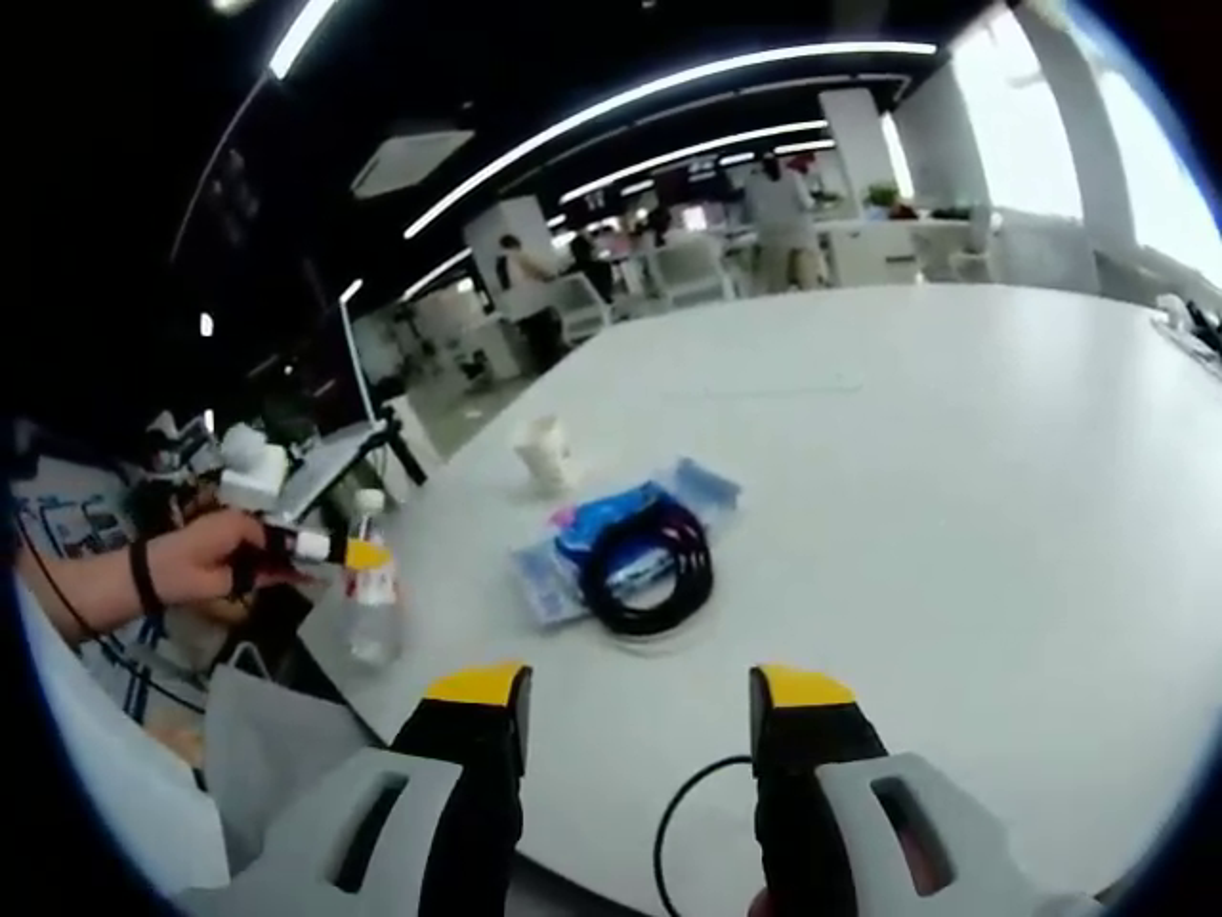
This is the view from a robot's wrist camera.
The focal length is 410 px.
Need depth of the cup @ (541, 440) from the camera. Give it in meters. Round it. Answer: It's roughly 0.46 m from the lens.
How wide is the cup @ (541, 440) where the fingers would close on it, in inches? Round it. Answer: Approximately 2 in.
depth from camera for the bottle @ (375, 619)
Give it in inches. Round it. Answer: About 12 in from the camera.
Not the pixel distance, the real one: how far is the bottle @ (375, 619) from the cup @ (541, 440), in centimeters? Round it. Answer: Just about 27 cm.
